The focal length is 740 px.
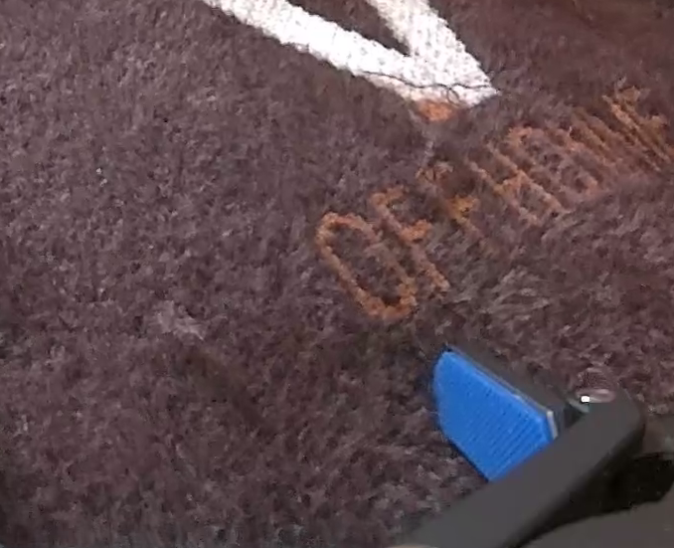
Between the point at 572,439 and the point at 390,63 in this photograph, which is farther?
the point at 390,63

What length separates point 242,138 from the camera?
0.648 feet

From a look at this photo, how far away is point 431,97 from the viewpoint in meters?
0.226

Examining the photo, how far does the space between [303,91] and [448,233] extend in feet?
0.214

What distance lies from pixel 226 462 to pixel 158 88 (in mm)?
117

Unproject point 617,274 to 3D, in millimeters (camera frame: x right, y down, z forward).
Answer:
(74, 2, 187)

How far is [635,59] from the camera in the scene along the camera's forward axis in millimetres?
266

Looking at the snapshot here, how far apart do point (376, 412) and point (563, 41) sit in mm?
177

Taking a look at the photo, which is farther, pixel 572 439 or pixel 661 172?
pixel 661 172

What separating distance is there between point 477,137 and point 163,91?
0.093 meters

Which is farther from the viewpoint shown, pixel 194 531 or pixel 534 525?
pixel 194 531

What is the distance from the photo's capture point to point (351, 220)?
18.5cm

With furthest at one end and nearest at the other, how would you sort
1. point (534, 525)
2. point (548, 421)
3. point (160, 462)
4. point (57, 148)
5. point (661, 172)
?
point (661, 172), point (57, 148), point (160, 462), point (548, 421), point (534, 525)

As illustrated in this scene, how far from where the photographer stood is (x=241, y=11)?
9.62 inches

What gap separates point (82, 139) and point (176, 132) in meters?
0.026

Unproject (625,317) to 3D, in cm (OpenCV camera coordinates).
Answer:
(7.3, 1.3, 17.9)

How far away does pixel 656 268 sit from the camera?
0.631 ft

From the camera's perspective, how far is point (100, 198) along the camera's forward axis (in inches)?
6.89

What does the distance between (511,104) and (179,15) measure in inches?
4.47

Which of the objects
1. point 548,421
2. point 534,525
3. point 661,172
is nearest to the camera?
point 534,525

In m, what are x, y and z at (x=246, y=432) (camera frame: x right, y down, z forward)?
(-0.017, 0.031, 0.142)

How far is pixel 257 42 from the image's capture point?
232mm

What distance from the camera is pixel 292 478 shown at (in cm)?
13.7
